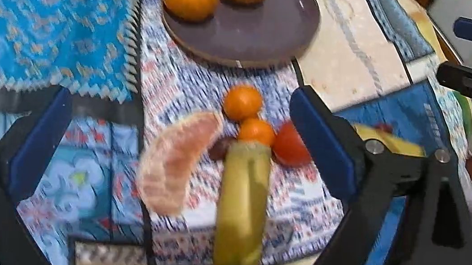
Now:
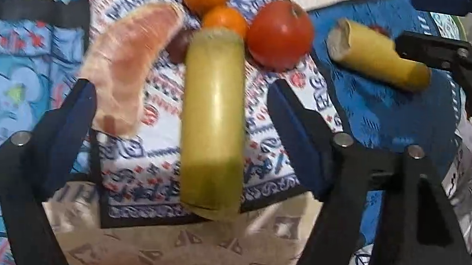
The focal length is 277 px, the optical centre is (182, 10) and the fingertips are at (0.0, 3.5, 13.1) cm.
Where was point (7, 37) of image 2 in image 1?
[71, 131]
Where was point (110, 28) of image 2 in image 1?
[163, 132]
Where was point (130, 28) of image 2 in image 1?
[180, 135]
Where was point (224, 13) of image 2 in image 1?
[257, 124]
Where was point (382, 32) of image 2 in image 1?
[386, 129]
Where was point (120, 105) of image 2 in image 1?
[170, 194]
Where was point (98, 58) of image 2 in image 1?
[153, 158]
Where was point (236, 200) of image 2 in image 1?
[255, 262]
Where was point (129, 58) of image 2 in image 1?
[178, 159]
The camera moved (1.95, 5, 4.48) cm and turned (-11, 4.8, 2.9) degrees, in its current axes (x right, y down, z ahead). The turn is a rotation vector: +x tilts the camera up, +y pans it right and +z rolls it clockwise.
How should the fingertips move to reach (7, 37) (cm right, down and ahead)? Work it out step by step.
Same point in image 1: (71, 131)
Lens distortion: too large to triangulate
Depth ≈ 17.6 cm
Right of the camera ≈ -13.1 cm
Down from the camera ≈ 2.0 cm
Offset = (right, down, depth) − fingertips = (-13.1, 2.0, 17.6) − (0.0, 3.5, 13.1) = (-13.1, -1.5, 4.5) cm
If I closed now, would that point be between the fingertips? no
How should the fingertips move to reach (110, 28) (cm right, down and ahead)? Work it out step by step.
Same point in image 1: (163, 132)
Lens distortion: too large to triangulate
Depth ≈ 18.4 cm
Right of the camera = (x − centre x) × depth / focal length = (110 − 182) × 18.4 / 277 = -4.8 cm
Down from the camera = (y − centre y) × depth / focal length = (28 − 10) × 18.4 / 277 = 1.2 cm
Offset = (right, down, depth) − fingertips = (-4.8, 1.2, 18.4) − (0.0, 3.5, 13.1) = (-4.8, -2.3, 5.3) cm
If I closed now, would that point be between the fingertips? no
